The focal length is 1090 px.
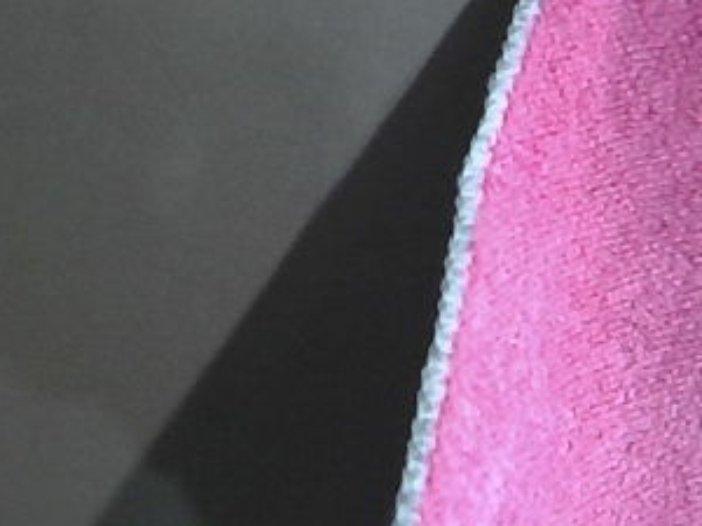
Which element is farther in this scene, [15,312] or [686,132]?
[686,132]

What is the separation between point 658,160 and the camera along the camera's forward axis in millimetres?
232

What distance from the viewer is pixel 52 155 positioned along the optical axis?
0.200 m

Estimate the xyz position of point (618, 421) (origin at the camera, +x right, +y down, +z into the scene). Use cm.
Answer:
(5.6, 3.3, 23.4)

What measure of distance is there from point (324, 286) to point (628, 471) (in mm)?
77

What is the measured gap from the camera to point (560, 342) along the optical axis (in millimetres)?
228

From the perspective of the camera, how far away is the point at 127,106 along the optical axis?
0.666 ft

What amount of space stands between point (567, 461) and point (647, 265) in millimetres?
44

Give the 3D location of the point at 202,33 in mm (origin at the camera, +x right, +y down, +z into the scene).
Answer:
(-28, -44, 205)

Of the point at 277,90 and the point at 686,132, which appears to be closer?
the point at 277,90

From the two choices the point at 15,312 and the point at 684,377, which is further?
the point at 684,377

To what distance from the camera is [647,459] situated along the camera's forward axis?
0.237 m

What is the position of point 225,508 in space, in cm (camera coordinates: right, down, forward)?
(-2.5, 4.8, 21.7)

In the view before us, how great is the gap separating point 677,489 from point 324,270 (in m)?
0.091

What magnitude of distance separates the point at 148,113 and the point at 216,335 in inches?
1.78

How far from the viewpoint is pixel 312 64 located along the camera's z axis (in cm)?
21.1

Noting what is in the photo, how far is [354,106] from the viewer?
215mm

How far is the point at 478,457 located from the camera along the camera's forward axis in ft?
0.720

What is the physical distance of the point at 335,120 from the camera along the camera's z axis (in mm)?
214

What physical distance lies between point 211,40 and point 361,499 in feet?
0.317
